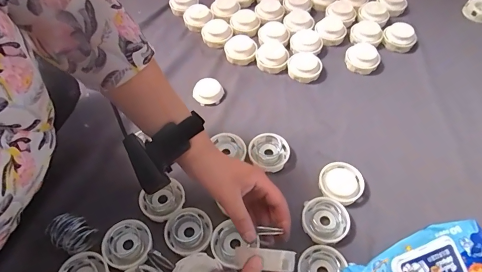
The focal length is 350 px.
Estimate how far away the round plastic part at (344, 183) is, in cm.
50.3
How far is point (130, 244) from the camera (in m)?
0.444
